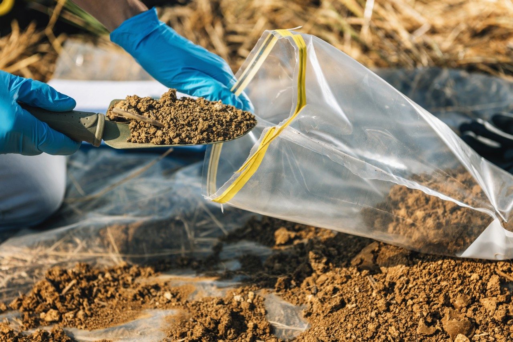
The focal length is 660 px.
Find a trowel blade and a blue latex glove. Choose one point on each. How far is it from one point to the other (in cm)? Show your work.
Trowel blade: at (124, 132), depth ≈ 68.0 cm
Blue latex glove: at (177, 59), depth ≈ 77.2 cm
Difference in the image plane ≈ 10.0 cm
Depth difference = 77.2 − 68.0 = 9.2 cm
Total distance = √(difference in the image plane² + depth difference²) = √(10.0² + 9.2²) = 13.6 cm
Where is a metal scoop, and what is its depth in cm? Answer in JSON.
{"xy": [93, 127], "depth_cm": 67.1}
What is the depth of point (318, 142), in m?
0.673
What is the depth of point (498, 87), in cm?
93.6
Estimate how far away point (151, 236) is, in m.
0.795
